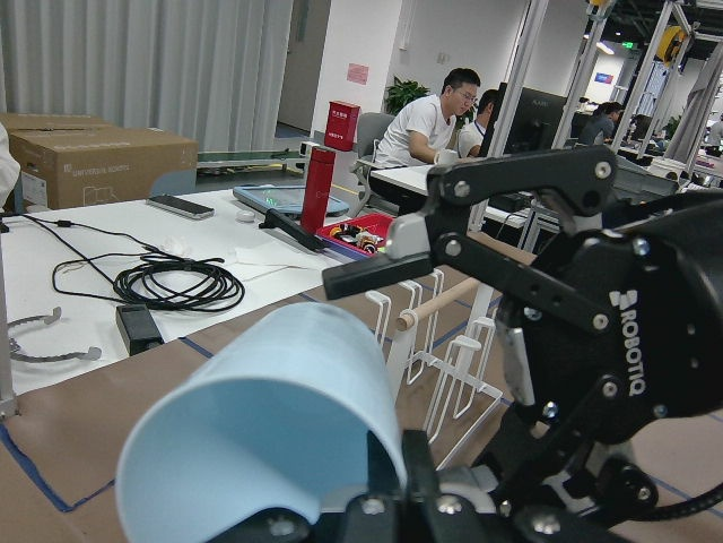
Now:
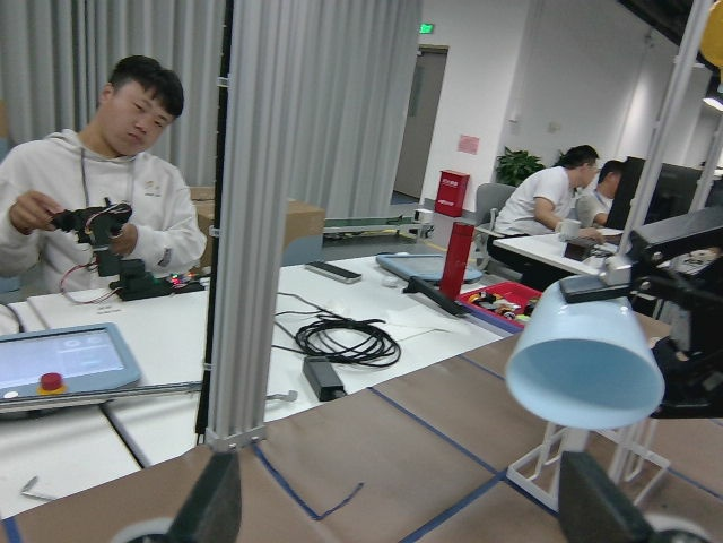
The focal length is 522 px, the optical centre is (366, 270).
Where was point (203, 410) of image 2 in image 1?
out of view
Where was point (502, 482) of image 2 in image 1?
hidden
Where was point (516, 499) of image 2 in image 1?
hidden
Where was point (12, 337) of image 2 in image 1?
out of view
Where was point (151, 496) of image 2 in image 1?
out of view
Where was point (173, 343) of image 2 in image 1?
out of view
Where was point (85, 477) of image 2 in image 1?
out of view
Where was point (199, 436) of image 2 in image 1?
out of view
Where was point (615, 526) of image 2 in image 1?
on the gripper
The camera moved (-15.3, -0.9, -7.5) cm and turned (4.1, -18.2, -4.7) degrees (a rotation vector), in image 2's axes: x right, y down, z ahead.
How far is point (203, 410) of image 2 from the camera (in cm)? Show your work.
Same point in image 1: out of view, so can't triangulate
Estimated depth ≈ 57.9 cm
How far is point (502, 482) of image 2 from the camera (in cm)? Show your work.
Same point in image 1: hidden, so can't triangulate
Estimated depth ≈ 57.7 cm
